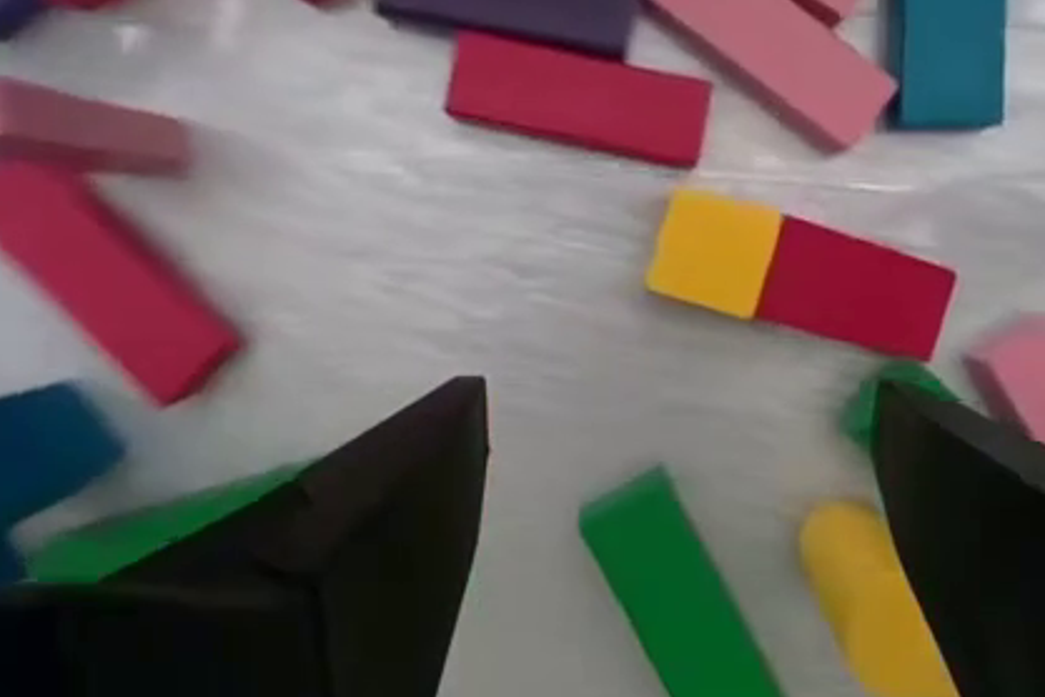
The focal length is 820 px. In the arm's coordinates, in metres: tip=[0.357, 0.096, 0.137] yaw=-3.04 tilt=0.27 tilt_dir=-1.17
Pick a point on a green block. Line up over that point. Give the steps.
Green block: at (637, 532)
Going straight down, the gripper lands at: (689, 299)
Offset right in the image ≈ -0.014 m
Offset up in the image ≈ -0.072 m
Image right, in the arm's axes = (cos(yaw), sin(yaw)) = (cos(-3.04), sin(-3.04)) = (-0.995, -0.101)
Image up, in the arm's axes = (-sin(yaw), cos(yaw)) = (0.101, -0.995)
Move = offset right · image right + offset up · image up = -0.014 · (-0.995, -0.101) + (-0.072) · (0.101, -0.995) = (0.007, 0.073) m
Goal = tip + move = (0.357, 0.096) + (0.007, 0.073) = (0.364, 0.169) m
Length of the move = √(0.007² + 0.073²) = 0.073 m
Lined up to begin with (within 0.02 m)? 0.073 ≥ 0.02, so no
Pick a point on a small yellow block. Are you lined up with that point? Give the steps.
Small yellow block: at (722, 231)
Going straight down, the gripper lands at: (689, 299)
Offset right in the image ≈ 0.009 m
Offset up in the image ≈ 0.018 m
Image right, in the arm's axes = (cos(yaw), sin(yaw)) = (cos(-3.04), sin(-3.04)) = (-0.995, -0.101)
Image up, in the arm's axes = (-sin(yaw), cos(yaw)) = (0.101, -0.995)
Move = offset right · image right + offset up · image up = 0.009 · (-0.995, -0.101) + 0.018 · (0.101, -0.995) = (-0.007, -0.019) m
Goal = tip + move = (0.357, 0.096) + (-0.007, -0.019) = (0.350, 0.077) m
Length of the move = √((-0.007)² + (-0.019)²) = 0.02025 m
Lined up (within 0.02 m)? 0.02025 ≥ 0.02, so no
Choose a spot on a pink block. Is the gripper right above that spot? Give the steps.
Pink block: at (815, 81)
Going straight down, the gripper lands at: (689, 299)
Offset right in the image ≈ 0.035 m
Offset up in the image ≈ 0.061 m
Image right, in the arm's axes = (cos(yaw), sin(yaw)) = (cos(-3.04), sin(-3.04)) = (-0.995, -0.101)
Image up, in the arm's axes = (-sin(yaw), cos(yaw)) = (0.101, -0.995)
Move = offset right · image right + offset up · image up = 0.035 · (-0.995, -0.101) + 0.061 · (0.101, -0.995) = (-0.029, -0.064) m
Goal = tip + move = (0.357, 0.096) + (-0.029, -0.064) = (0.328, 0.032) m
Length of the move = √((-0.029)² + (-0.064)²) = 0.070 m
Lined up (within 0.02 m)? 0.070 ≥ 0.02, so no
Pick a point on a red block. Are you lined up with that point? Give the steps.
Red block: at (550, 94)
Going straight down, the gripper lands at: (689, 299)
Offset right in the image ≈ -0.040 m
Offset up in the image ≈ 0.057 m
Image right, in the arm's axes = (cos(yaw), sin(yaw)) = (cos(-3.04), sin(-3.04)) = (-0.995, -0.101)
Image up, in the arm's axes = (-sin(yaw), cos(yaw)) = (0.101, -0.995)
Move = offset right · image right + offset up · image up = -0.040 · (-0.995, -0.101) + 0.057 · (0.101, -0.995) = (0.046, -0.053) m
Goal = tip + move = (0.357, 0.096) + (0.046, -0.053) = (0.403, 0.043) m
Length of the move = √(0.046² + (-0.053)²) = 0.070 m
Lined up (within 0.02 m)? 0.070 ≥ 0.02, so no
